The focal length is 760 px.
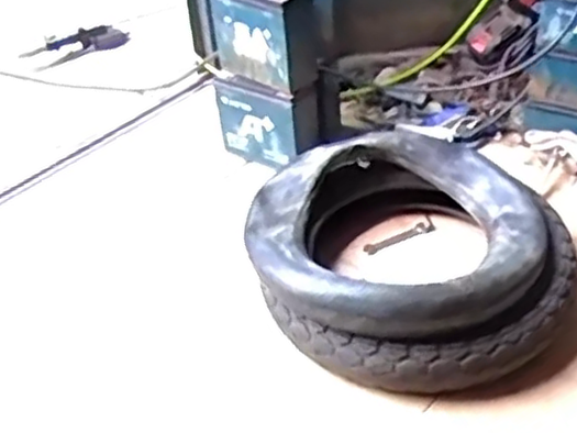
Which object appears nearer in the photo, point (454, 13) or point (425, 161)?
point (425, 161)

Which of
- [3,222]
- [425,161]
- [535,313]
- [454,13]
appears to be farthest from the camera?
[454,13]

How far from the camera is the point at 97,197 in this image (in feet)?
4.78

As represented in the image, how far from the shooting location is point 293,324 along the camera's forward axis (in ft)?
3.32

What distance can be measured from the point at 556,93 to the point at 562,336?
1.687ft

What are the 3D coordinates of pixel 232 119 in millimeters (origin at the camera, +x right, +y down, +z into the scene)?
(-106, -183, 1429)

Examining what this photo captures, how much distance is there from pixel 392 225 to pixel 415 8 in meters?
0.52

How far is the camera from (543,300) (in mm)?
985

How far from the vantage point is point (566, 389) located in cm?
98.9

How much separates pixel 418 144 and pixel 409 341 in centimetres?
37.6

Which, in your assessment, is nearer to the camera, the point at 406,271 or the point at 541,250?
the point at 541,250

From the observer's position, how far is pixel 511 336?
3.126 ft

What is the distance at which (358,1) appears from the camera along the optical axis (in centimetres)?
148.3

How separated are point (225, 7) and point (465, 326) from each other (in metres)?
0.68

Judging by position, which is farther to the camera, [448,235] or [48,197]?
[48,197]

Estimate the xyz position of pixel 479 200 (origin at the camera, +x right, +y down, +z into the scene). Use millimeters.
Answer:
(289, -24, 1145)

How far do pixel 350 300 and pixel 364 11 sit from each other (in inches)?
29.68

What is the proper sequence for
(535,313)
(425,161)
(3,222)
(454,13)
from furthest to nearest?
(454,13) → (3,222) → (425,161) → (535,313)

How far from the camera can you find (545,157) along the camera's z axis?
134.3 centimetres

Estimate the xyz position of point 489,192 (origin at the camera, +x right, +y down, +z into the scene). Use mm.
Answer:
(304, -36, 1144)

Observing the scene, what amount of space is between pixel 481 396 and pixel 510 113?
0.64 meters

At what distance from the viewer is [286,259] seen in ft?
3.39

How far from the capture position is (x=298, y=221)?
1.15 m
